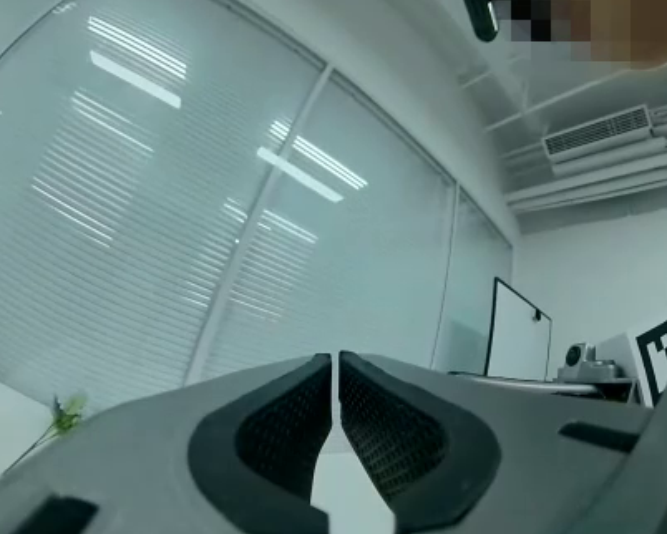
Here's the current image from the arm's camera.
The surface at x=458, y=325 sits 1.4 metres from the camera.
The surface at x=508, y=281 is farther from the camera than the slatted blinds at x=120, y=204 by 1.4 metres.
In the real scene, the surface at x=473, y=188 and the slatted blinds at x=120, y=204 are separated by 2.0 metres, point to point.
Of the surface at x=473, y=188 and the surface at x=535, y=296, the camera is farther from the surface at x=535, y=296.
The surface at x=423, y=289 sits 1.3 metres from the camera.
